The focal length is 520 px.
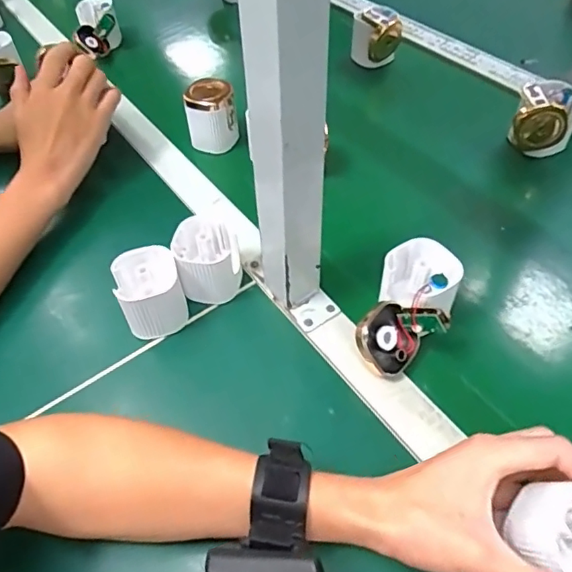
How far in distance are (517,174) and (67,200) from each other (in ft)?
1.700

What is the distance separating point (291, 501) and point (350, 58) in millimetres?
632

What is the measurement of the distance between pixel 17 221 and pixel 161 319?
195 millimetres

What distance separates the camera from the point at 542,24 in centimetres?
92.2

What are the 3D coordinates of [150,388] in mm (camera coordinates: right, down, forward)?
(-116, 86, 446)

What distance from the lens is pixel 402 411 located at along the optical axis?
0.429m

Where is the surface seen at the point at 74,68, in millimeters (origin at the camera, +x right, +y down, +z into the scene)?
(-226, -232, 529)

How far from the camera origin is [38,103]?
52.9 cm

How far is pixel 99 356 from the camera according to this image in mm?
512

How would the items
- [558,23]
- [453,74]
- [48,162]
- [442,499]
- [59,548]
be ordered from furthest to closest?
[558,23]
[453,74]
[48,162]
[59,548]
[442,499]

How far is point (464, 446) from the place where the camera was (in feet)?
1.113

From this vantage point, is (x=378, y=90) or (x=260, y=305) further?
(x=378, y=90)

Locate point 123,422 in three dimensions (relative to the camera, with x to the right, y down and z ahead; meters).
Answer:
(-0.112, 0.093, 0.360)

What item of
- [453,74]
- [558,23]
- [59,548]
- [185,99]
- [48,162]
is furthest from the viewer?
[558,23]

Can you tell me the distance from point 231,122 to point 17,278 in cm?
30.0

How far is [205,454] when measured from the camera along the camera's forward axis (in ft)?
1.151

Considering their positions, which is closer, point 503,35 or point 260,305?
point 260,305

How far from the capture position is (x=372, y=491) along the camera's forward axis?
0.336 m

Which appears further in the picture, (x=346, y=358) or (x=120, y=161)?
(x=120, y=161)

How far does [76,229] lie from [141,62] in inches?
14.34

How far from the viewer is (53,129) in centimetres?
51.5

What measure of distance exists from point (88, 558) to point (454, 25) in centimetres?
103.5

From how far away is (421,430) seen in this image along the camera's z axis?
421 mm
